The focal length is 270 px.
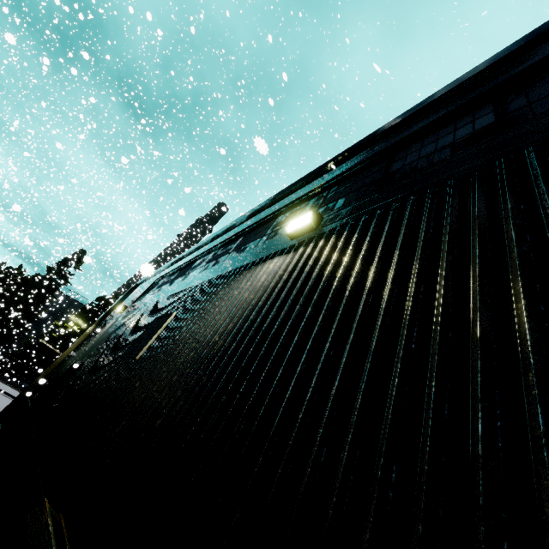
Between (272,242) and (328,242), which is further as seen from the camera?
(272,242)

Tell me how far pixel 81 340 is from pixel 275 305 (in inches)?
506

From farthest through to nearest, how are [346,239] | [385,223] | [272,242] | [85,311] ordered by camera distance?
[85,311] → [272,242] → [346,239] → [385,223]

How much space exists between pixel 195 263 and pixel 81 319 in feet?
141

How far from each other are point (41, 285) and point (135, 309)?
151 feet

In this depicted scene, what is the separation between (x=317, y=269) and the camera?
2.69m

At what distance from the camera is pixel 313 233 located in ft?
11.4

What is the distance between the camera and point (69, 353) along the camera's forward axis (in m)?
11.6

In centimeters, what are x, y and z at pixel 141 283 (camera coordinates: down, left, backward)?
(46, 671, -1391)

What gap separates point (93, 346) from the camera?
8.56 metres

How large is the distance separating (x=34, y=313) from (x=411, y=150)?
5428cm

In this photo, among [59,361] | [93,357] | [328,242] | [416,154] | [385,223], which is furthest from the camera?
[59,361]

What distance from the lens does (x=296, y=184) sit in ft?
19.7

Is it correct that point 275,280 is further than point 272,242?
No

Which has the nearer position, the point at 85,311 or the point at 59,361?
the point at 59,361

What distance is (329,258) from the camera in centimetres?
270

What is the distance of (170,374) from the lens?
3.13 m

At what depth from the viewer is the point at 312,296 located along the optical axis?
2.38 meters

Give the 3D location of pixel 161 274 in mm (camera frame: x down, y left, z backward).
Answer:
(17, 4588, -11164)

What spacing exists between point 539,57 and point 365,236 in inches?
115

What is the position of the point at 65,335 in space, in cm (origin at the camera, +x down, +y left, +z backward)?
(878, 2991, -3931)

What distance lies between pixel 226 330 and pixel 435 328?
215cm

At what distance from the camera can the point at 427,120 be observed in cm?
387
